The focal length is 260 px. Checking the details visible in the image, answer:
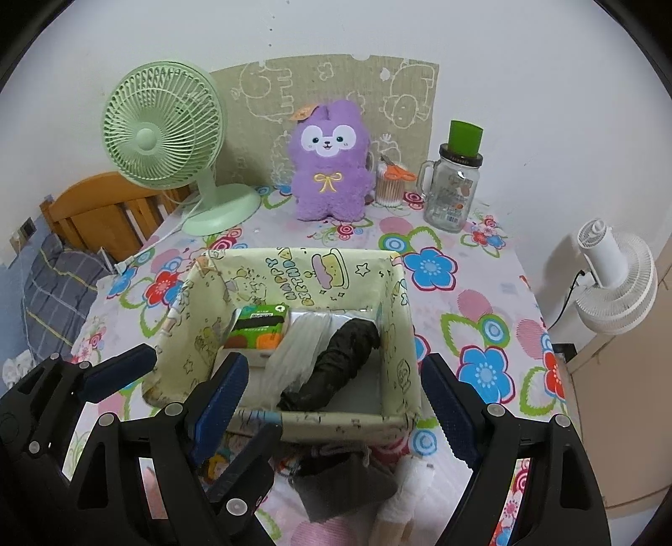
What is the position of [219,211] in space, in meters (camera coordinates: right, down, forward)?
(-0.216, -0.145, 0.440)

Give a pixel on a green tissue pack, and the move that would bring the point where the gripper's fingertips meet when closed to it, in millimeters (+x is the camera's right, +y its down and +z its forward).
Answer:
(258, 330), offset (-72, 4, 107)

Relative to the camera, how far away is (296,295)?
0.269m

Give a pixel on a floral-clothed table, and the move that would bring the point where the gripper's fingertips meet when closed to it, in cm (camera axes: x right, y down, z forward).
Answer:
[483,294], offset (20.8, -2.7, 18.9)

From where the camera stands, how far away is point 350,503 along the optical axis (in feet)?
0.459

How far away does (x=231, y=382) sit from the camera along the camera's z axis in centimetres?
9.4

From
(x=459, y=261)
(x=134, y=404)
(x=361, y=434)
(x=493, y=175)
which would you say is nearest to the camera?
(x=361, y=434)

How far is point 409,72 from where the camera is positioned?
0.326m

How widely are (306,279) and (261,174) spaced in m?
0.388

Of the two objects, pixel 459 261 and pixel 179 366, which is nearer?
pixel 179 366

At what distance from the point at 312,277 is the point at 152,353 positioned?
16.3 centimetres

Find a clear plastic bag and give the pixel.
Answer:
(300, 349)

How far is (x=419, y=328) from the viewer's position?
11.39 inches

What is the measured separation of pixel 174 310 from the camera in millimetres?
191

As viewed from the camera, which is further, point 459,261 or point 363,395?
point 459,261

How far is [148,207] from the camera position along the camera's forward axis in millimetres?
563

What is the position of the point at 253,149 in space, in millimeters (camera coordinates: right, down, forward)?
(-171, -296, 478)

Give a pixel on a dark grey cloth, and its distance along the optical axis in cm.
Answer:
[336,483], 14.1 cm

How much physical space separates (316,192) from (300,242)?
8.6cm

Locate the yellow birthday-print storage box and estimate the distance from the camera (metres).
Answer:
(294,269), 0.247 metres

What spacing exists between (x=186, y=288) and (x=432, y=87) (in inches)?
19.61

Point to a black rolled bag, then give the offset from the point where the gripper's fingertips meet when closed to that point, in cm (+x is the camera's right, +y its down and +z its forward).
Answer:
[340, 361], offset (0.5, 2.5, 7.9)

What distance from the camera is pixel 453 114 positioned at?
371mm
